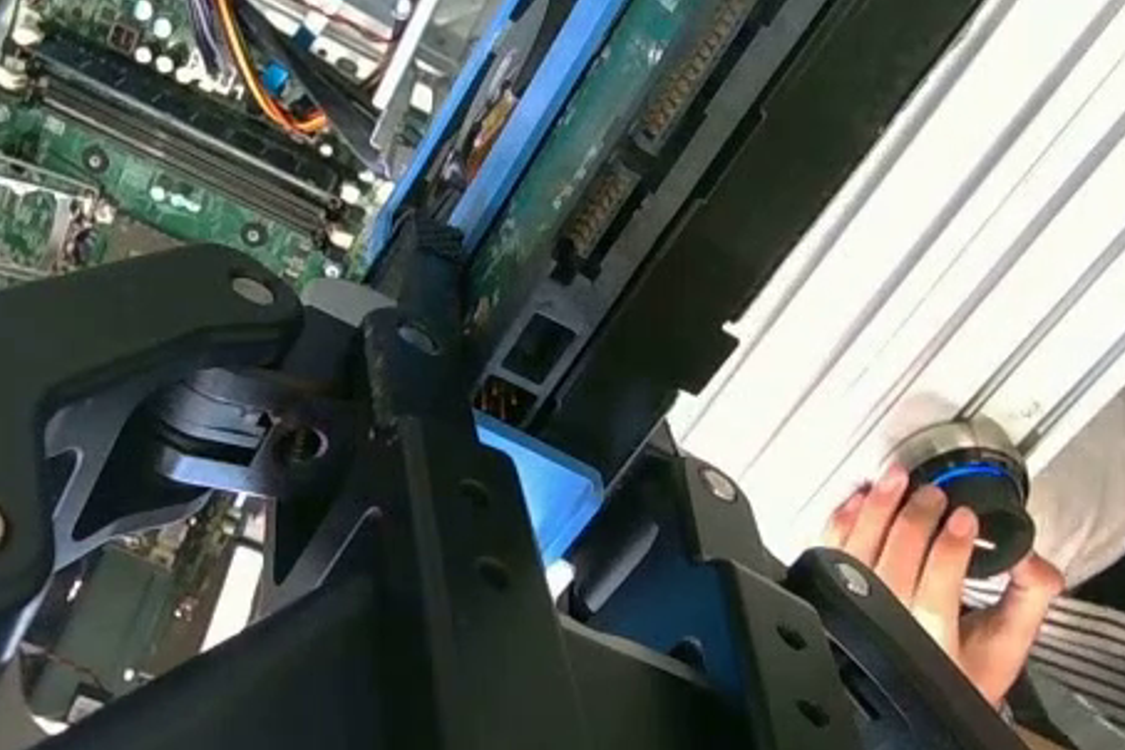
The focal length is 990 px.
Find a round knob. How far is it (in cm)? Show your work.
Pixel: (967, 458)
Edges: (934, 427), (1021, 557)
Apparent span = √((1021 - 934)² + (557 - 427)²) = 156 px
True span ≈ 7.3 cm
Depth = focal length · true span / apparent span = 990 · 7.3 / 156 = 46.3 cm
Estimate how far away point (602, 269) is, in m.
0.121
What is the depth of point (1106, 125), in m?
0.424
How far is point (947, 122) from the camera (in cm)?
42.7
